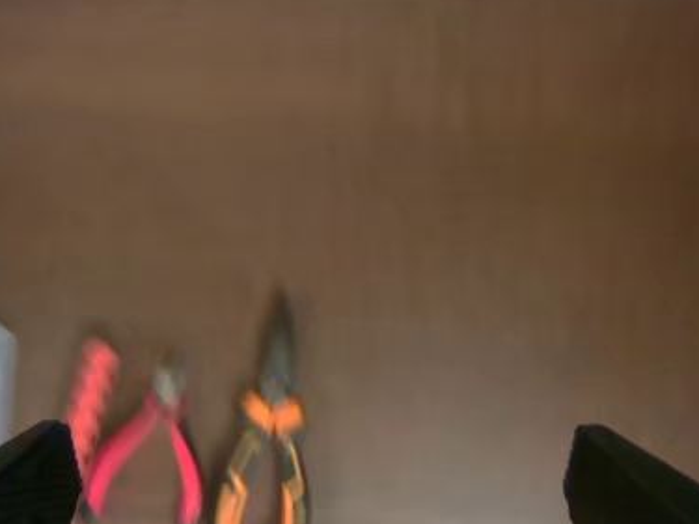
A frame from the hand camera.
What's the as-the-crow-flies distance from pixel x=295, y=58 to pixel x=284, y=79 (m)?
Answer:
0.015 m
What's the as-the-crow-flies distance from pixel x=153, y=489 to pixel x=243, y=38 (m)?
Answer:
0.284 m
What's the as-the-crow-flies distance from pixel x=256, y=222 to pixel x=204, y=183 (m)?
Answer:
0.041 m
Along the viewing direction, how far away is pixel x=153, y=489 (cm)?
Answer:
36.2 cm
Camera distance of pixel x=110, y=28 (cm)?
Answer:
37.0 cm
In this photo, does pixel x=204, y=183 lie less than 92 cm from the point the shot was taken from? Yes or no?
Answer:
yes
